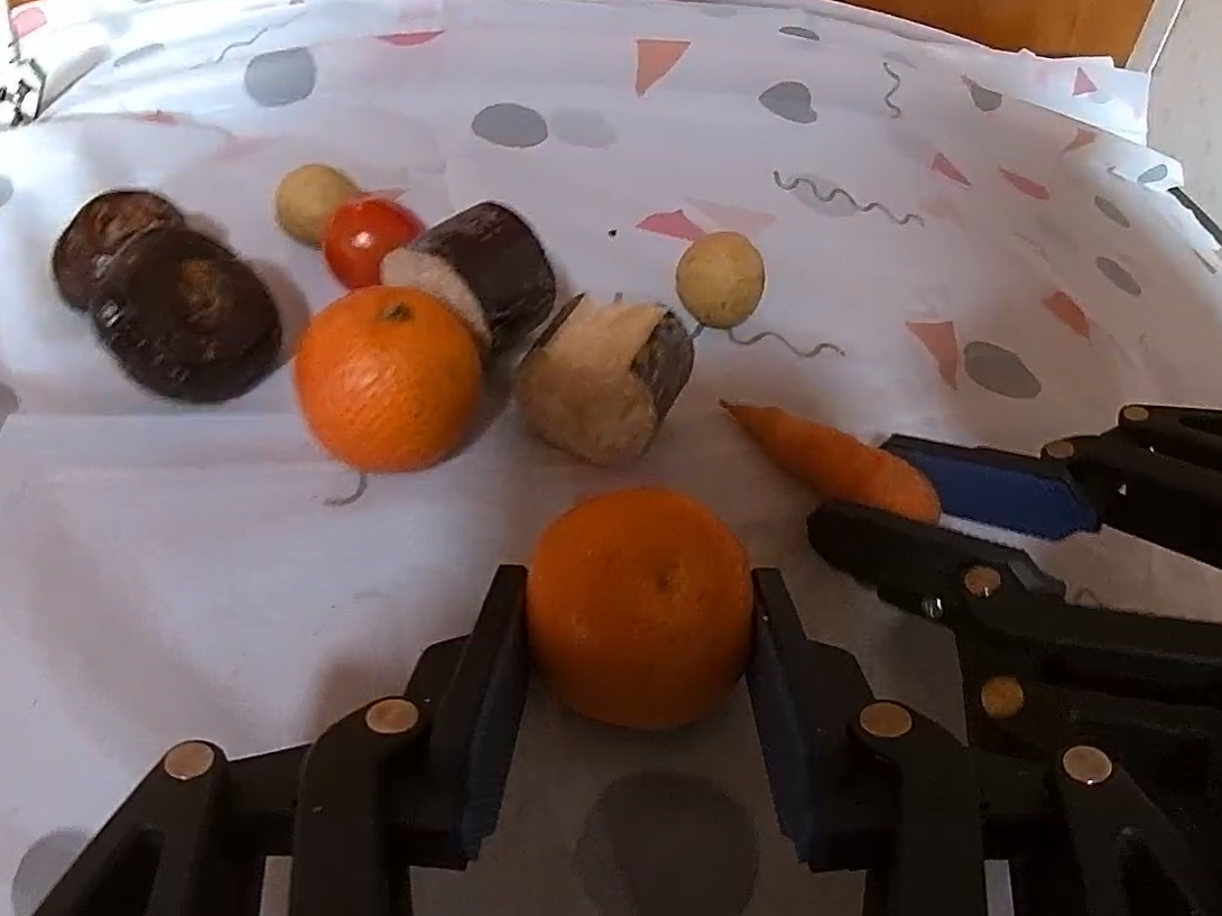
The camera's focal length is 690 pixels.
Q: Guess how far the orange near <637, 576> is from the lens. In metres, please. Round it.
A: About 0.10 m from the camera.
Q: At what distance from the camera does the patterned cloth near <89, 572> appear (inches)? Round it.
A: Depth: 4 in.
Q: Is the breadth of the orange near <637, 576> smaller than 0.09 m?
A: Yes
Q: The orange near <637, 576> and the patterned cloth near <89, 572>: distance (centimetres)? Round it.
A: The distance is about 11 cm.
